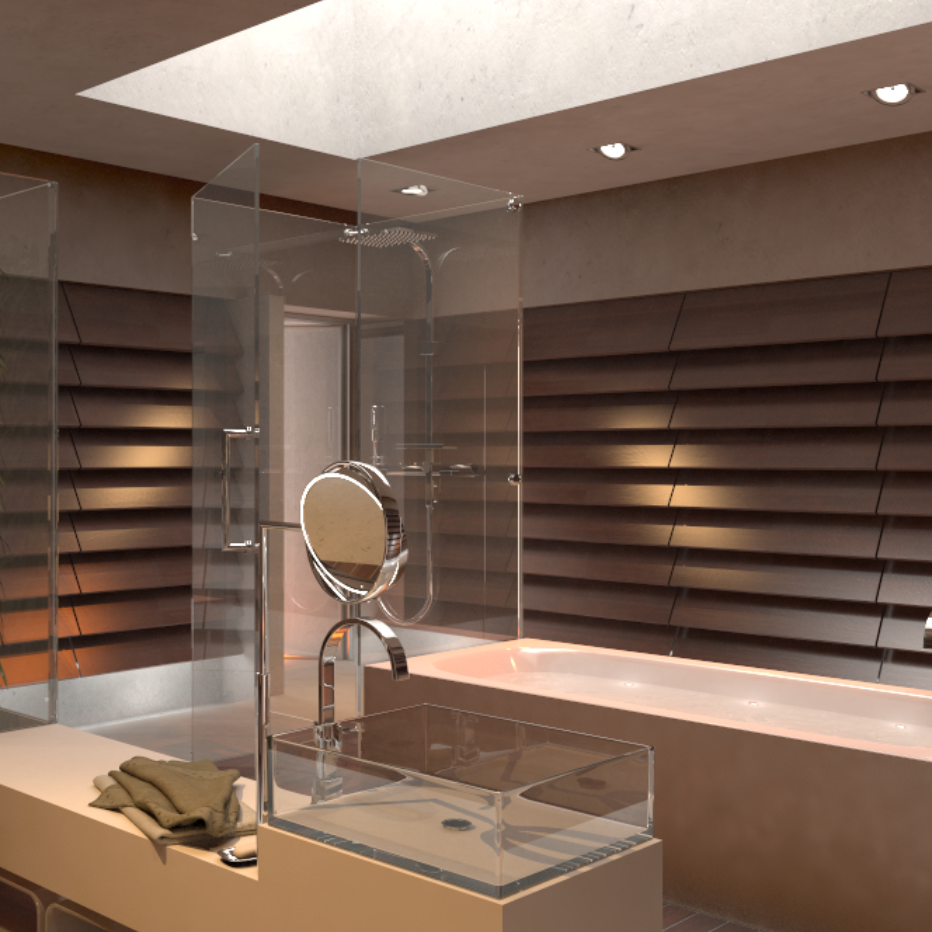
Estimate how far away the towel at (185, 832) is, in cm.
210.8
